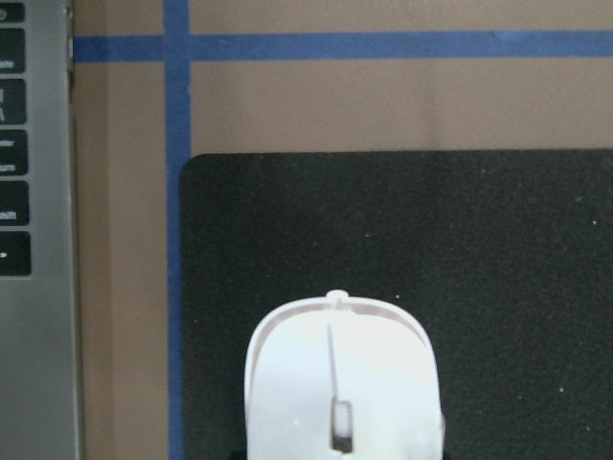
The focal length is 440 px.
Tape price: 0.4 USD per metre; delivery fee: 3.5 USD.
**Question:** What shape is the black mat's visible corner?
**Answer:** Rounded

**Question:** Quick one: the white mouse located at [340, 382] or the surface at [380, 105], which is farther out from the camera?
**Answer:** the surface at [380, 105]

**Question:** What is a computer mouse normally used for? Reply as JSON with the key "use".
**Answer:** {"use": "moving the pointer and clicking on a computer"}

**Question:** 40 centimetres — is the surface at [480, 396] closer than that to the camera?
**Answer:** yep

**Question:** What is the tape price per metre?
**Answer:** 0.4 USD per metre

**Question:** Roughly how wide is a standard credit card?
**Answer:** A standard credit card is about 8.6 cm wide.

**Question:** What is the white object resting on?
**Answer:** It is resting on the black mat.

